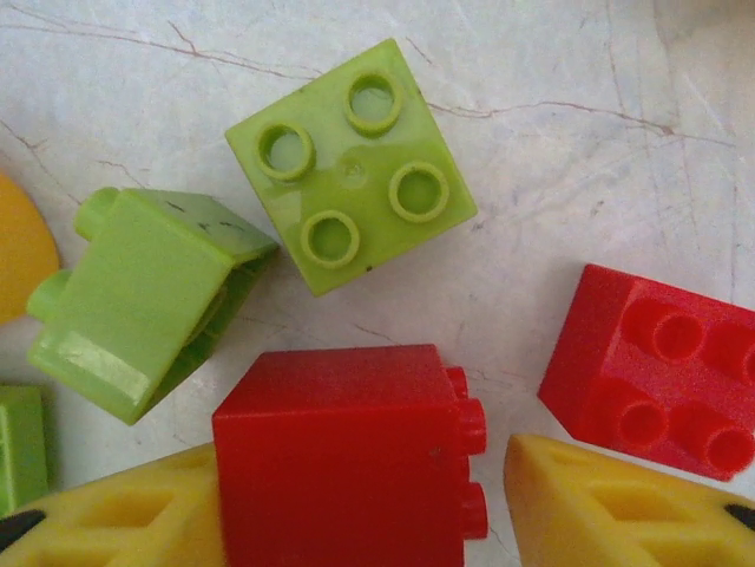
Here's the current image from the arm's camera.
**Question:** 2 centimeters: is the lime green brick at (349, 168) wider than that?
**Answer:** Yep.

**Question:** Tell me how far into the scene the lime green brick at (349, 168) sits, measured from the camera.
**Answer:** 7.5 centimeters.

